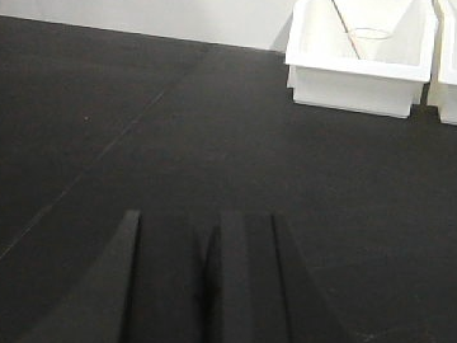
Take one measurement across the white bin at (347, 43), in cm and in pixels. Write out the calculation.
True size ≈ 15.1 cm
Opposite edges: (290, 35), (432, 55)
Apparent size = √((432 − 290)² + (55 − 35)²) = 143 px
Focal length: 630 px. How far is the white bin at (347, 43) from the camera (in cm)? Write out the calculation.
Depth = focal length × true size ÷ apparent size = 630 × 15.1 ÷ 143 = 66.5 cm
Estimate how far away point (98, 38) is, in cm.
92.7
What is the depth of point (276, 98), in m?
0.729
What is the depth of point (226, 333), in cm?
8.0
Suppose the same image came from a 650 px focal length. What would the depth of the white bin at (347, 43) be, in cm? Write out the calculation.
Depth = focal length × true size ÷ apparent size = 650 × 15.1 ÷ 143 = 68.6 cm
